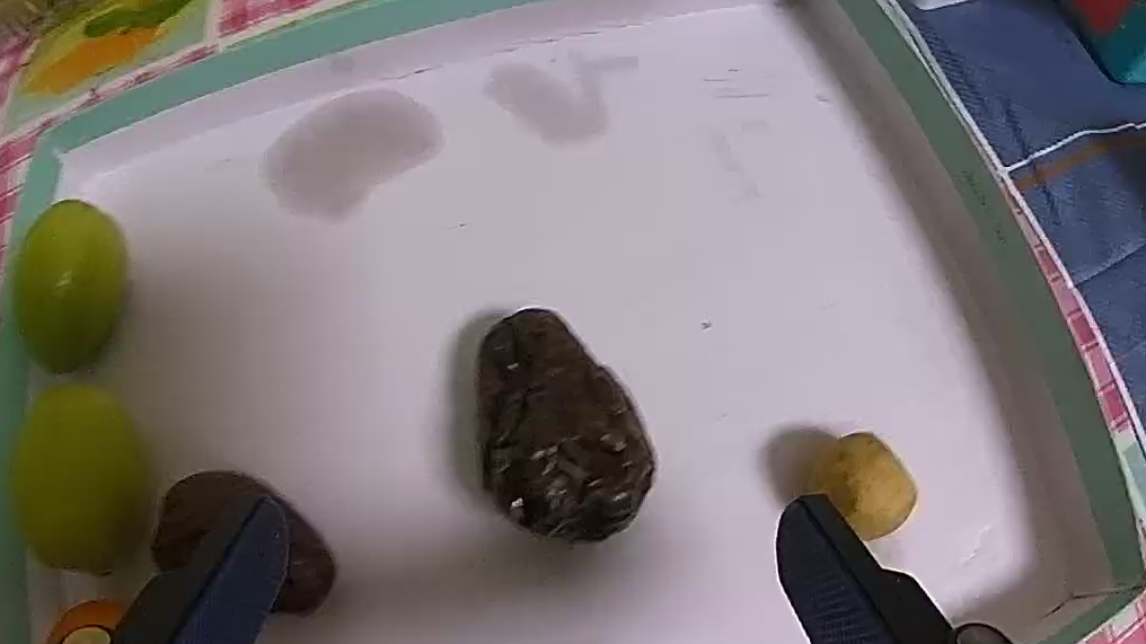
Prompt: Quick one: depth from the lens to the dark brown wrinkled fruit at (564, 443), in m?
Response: 0.134m.

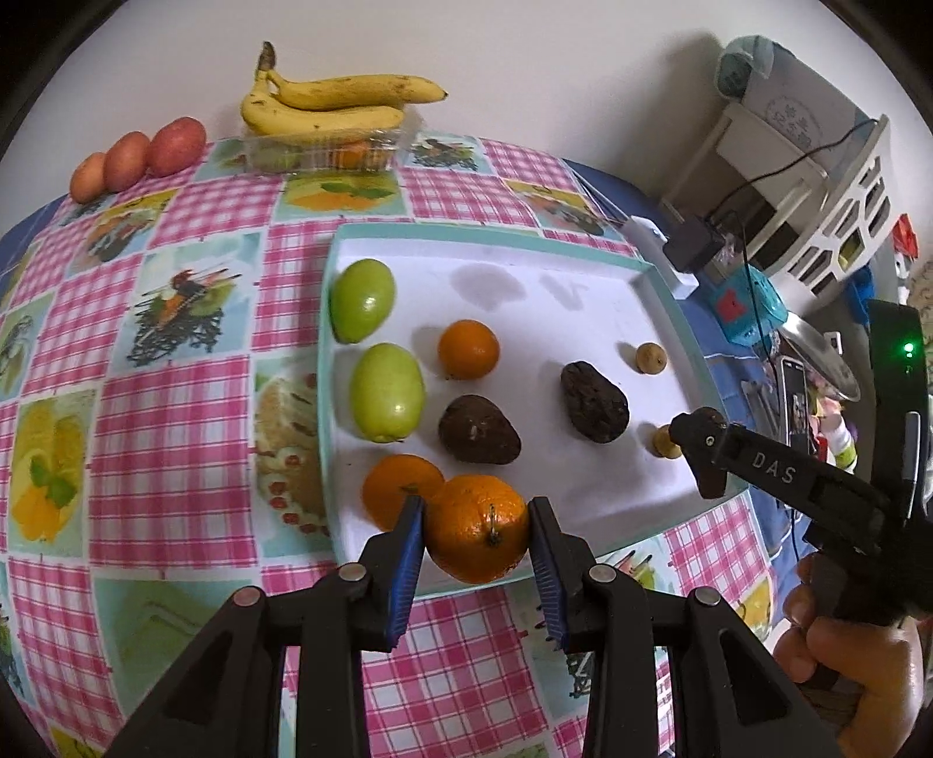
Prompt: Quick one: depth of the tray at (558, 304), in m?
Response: 0.271m.

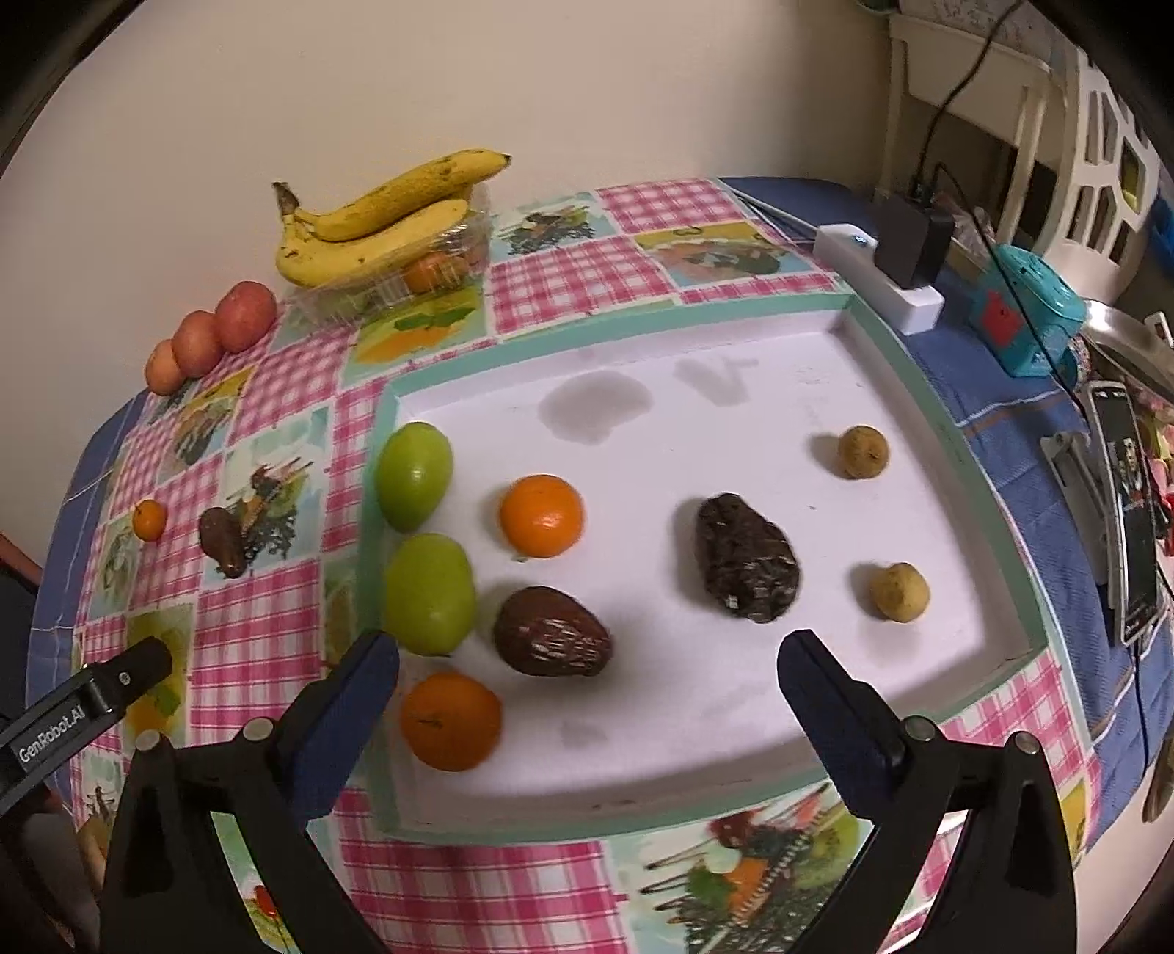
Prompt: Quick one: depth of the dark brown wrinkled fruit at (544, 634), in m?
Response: 0.153m.

